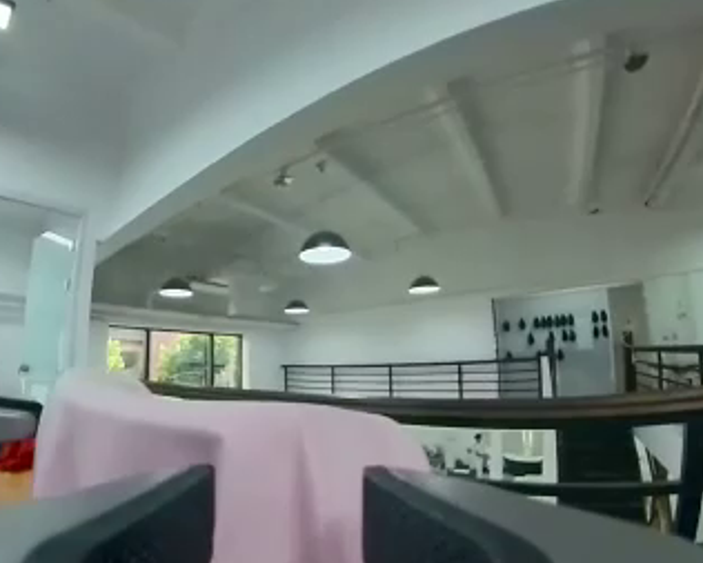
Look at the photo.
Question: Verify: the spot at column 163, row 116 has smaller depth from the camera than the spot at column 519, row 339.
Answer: Yes

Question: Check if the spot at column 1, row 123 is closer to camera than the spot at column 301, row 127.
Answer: No

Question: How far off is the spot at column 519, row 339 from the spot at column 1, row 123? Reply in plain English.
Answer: Looks like 8.77 metres.

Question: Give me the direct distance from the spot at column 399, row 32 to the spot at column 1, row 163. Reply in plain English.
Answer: Looks like 3.05 metres.

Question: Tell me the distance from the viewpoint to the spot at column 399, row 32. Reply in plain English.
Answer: Depth: 1.21 metres.

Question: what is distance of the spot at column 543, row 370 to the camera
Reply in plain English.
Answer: The camera is 6.19 metres from the spot at column 543, row 370.

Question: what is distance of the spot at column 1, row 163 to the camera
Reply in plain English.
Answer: Looks like 1.75 metres.

